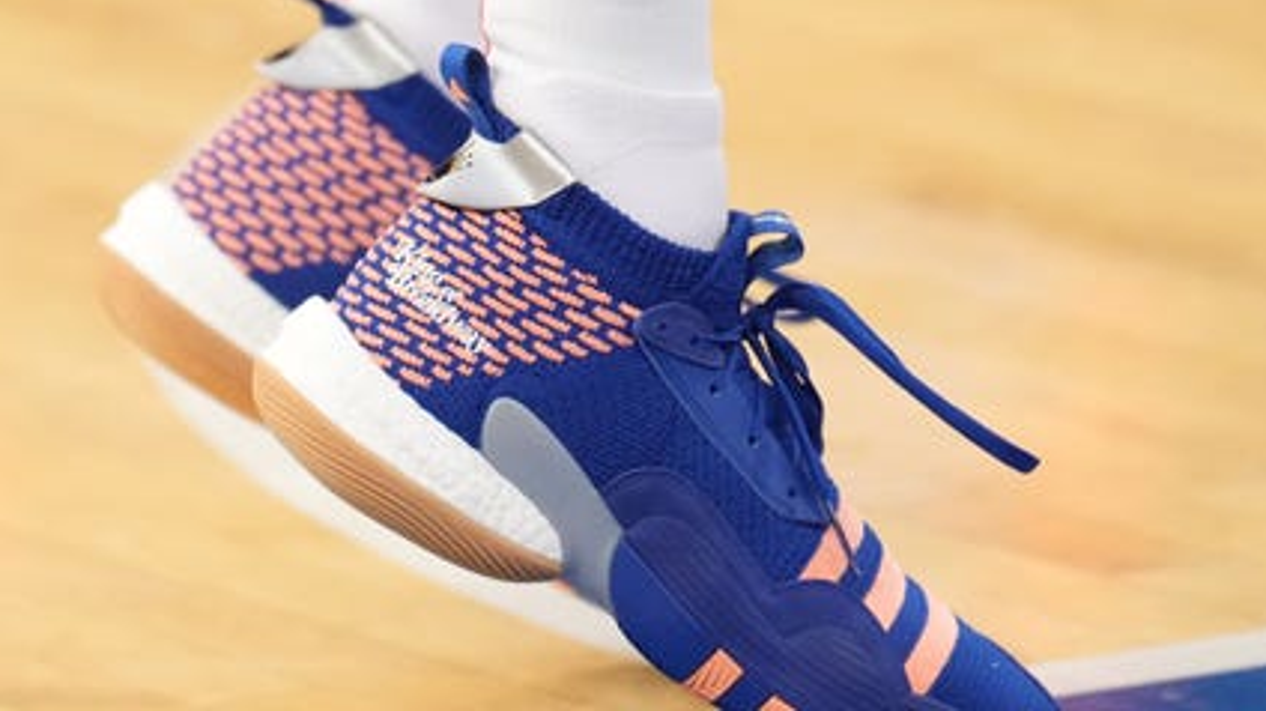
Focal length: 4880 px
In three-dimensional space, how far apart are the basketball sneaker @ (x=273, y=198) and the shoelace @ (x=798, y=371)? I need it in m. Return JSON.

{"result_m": 0.24}

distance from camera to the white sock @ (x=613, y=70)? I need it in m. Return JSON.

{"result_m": 1.73}

